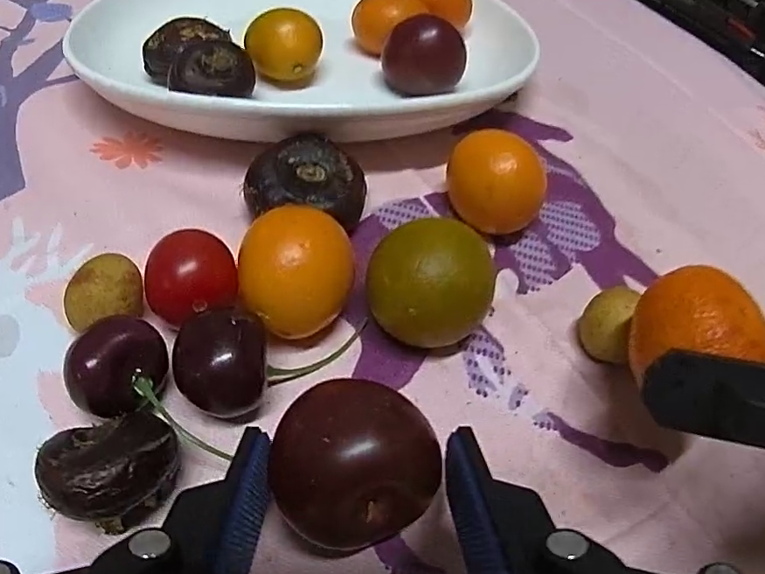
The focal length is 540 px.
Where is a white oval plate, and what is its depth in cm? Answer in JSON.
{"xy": [451, 107], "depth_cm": 19.3}
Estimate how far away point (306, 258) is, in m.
0.147
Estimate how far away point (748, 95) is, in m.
0.326
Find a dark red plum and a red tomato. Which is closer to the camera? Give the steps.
Dark red plum: at (355, 478), depth ≈ 10.5 cm
Red tomato: at (191, 276), depth ≈ 14.6 cm
Comparison: 10.5 < 14.6
Answer: dark red plum
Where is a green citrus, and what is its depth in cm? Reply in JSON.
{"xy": [429, 282], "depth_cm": 14.5}
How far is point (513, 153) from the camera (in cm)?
17.9
